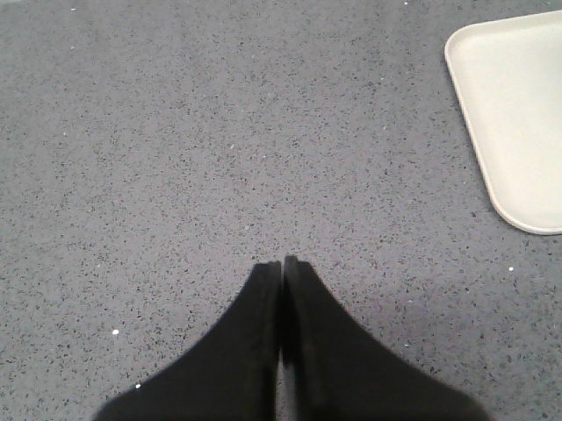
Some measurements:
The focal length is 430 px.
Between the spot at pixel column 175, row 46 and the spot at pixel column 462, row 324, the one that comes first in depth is the spot at pixel column 462, row 324.
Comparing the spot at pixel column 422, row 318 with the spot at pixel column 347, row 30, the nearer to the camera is the spot at pixel column 422, row 318.
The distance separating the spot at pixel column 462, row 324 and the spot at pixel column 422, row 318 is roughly 2.6 cm.
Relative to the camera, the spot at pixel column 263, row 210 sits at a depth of 37.3 cm.
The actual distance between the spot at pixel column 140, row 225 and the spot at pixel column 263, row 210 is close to 11.4 cm.
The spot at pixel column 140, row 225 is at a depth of 38.8 cm.
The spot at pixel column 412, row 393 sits 6.2 cm from the camera.
